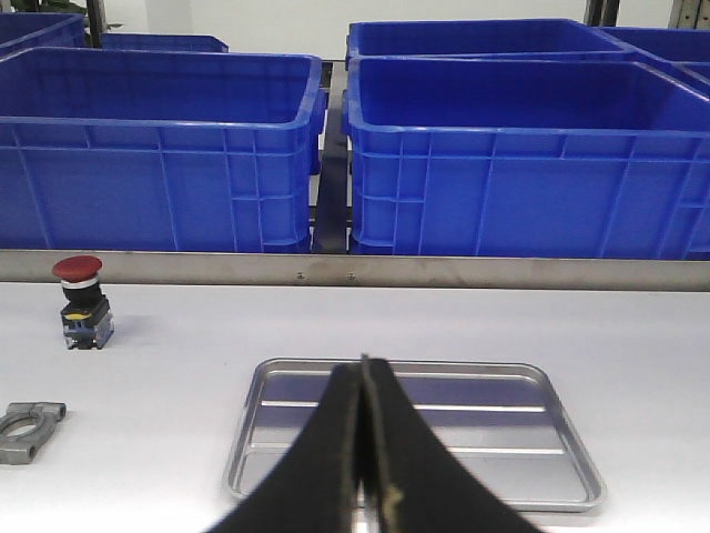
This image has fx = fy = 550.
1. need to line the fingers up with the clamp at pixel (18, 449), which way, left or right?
Left
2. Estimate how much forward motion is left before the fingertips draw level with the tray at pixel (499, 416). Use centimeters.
24.2 centimeters
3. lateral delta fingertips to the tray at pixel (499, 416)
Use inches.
4.1 inches to the right
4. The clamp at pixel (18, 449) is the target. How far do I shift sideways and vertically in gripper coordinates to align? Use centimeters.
22.0 centimeters to the left; 17.2 centimeters down
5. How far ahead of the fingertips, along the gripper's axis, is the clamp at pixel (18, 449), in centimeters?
19.0 centimeters
